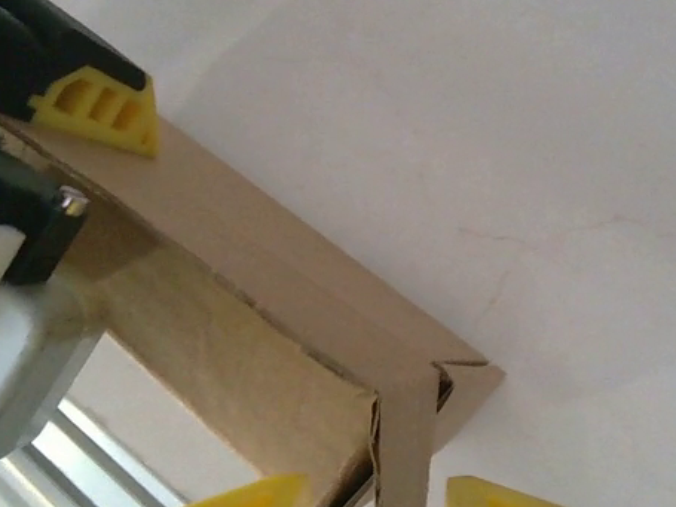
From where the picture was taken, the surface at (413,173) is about 332 mm away.
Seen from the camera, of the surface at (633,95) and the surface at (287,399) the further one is the surface at (633,95).
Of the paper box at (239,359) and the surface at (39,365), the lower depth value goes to the surface at (39,365).
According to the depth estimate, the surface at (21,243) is 102 mm from the camera.
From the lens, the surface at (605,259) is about 289 mm away.
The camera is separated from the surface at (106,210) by 183 mm.
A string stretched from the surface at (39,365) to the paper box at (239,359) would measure 62 mm.
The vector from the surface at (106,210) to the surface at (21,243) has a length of 84 mm.
